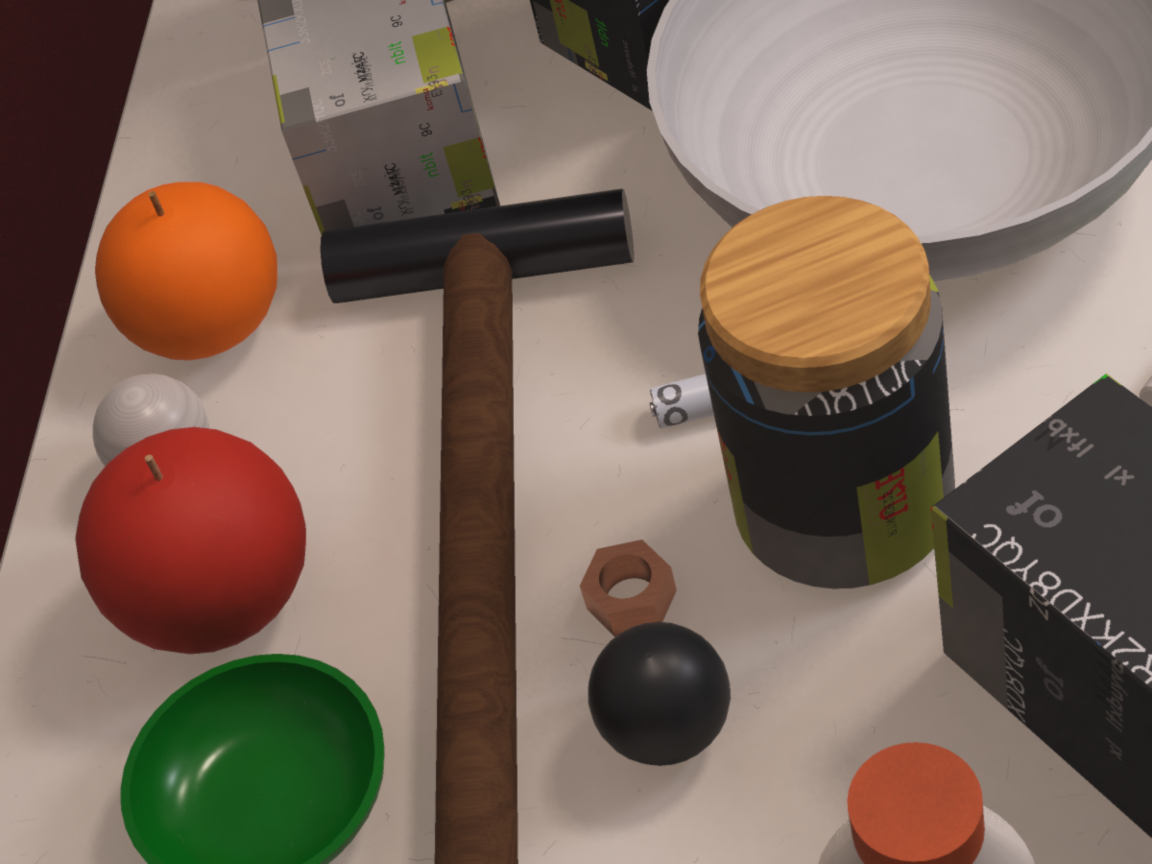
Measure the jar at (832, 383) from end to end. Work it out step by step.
Physical size: about 12.5 cm
Edge pixels: (795, 198), (872, 583)
Apparent size = sqrt((872 - 795)^2 + (583 - 198)^2) = 393 px
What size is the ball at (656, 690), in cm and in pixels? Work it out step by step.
Physical size: about 4.2 cm
Edge pixels: (608, 642), (710, 744)
Apparent size = sqrt((710 - 608)^2 + (744 - 642)^2) = 144 px
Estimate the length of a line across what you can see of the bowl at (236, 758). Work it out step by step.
Physical size: about 8.2 cm
Edge pixels: (127, 758), (384, 758)
Apparent size = 384 - 127 = 257 px
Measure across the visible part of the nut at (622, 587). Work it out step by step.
Physical size: about 2.9 cm
Edge pixels: (583, 600), (671, 572)
Apparent size = sqrt((671 - 583)^2 + (600 - 572)^2) = 92 px
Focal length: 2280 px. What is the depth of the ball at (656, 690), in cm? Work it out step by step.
Distance from the camera = focal length * physical size / apparent size = 2280 * 4.2 / 144 = 66.5 cm
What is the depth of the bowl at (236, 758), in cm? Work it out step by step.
Distance from the camera = focal length * physical size / apparent size = 2280 * 8.2 / 257 = 72.7 cm
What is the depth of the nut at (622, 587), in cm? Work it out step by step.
Distance from the camera = focal length * physical size / apparent size = 2280 * 2.9 / 92 = 71.9 cm
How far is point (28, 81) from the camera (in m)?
2.024
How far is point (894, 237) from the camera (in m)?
0.654
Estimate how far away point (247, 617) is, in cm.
71.5
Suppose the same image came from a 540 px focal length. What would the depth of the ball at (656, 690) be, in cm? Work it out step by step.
Distance from the camera = focal length * physical size / apparent size = 540 * 4.2 / 144 = 15.8 cm
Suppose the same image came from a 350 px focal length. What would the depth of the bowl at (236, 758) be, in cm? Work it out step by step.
Distance from the camera = focal length * physical size / apparent size = 350 * 8.2 / 257 = 11.2 cm
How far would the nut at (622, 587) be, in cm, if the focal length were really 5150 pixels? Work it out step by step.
Distance from the camera = focal length * physical size / apparent size = 5150 * 2.9 / 92 = 162.3 cm
